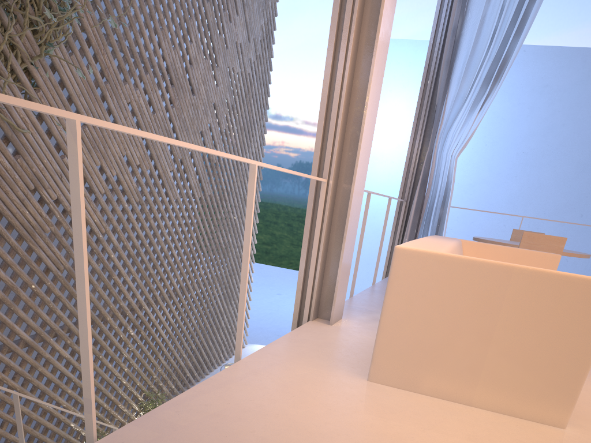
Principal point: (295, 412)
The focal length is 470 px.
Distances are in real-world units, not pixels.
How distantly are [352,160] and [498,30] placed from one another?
81.3 inches

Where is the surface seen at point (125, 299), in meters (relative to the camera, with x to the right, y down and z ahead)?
(-1.18, -0.79, 3.31)

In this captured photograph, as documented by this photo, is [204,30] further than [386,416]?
Yes

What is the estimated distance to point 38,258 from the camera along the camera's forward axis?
2.47 m

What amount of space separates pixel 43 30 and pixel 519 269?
2321 millimetres

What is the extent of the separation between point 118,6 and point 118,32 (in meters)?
0.11

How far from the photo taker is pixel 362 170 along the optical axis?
64.2 inches

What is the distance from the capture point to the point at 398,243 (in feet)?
11.0

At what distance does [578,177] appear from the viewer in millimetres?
7849

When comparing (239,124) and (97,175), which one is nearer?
(97,175)

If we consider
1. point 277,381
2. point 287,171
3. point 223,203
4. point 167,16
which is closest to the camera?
point 277,381

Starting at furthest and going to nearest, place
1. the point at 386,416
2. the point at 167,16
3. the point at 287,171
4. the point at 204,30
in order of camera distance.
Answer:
the point at 204,30 > the point at 167,16 > the point at 287,171 > the point at 386,416

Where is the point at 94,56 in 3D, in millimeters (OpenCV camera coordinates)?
(-1077, -1908, 2543)

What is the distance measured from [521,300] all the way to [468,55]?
2.68 metres

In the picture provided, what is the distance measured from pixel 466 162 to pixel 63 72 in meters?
7.81

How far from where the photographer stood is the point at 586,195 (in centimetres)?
789

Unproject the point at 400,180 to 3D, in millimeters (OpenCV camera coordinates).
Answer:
(1936, -4292, 8778)

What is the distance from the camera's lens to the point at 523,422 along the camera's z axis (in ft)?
3.77

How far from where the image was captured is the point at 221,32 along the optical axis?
368cm

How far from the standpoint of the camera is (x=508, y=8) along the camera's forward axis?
272 centimetres

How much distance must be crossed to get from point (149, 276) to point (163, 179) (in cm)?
68

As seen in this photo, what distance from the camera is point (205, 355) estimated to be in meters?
4.78

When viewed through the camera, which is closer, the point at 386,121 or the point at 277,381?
the point at 277,381
